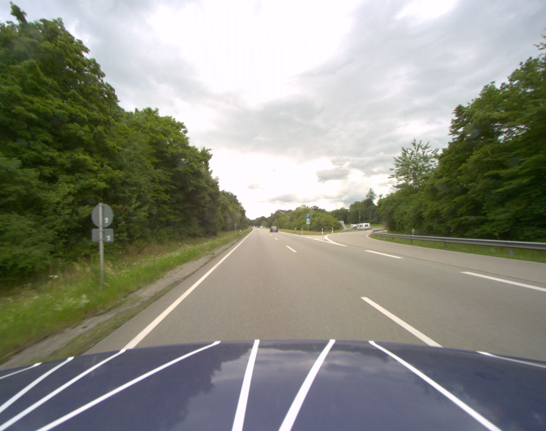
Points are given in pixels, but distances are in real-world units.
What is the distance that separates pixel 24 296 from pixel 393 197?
36.4 meters

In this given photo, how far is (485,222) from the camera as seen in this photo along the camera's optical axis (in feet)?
52.7

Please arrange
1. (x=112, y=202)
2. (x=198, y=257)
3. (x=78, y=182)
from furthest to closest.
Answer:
1. (x=112, y=202)
2. (x=198, y=257)
3. (x=78, y=182)

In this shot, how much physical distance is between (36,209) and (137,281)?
18.6 feet

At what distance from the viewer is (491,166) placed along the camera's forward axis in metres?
14.7

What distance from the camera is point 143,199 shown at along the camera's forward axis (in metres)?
12.7

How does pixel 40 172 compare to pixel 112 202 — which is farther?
pixel 112 202

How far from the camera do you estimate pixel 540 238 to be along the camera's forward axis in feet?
41.9

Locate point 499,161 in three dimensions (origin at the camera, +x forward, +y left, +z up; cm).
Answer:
(1354, -1242, 291)

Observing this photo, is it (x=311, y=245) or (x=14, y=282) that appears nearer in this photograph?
(x=14, y=282)

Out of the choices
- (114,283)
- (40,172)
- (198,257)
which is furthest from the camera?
(198,257)

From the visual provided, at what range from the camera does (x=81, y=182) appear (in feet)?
32.3

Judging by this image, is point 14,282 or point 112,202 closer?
point 14,282

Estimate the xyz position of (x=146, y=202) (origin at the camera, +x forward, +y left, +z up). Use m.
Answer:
(13.60, 8.05, 0.77)

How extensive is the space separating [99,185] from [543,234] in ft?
71.9

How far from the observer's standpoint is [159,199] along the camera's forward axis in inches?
638

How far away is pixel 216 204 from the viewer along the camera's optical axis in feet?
96.1

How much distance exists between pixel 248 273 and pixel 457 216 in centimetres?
1774

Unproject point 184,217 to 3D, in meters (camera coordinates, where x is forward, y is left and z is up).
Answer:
(21.16, 8.76, -0.23)

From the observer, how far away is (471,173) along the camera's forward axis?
1667 cm

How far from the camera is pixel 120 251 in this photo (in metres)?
11.6

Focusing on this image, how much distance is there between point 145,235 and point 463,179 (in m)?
21.4

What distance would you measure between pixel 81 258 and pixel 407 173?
33420 mm
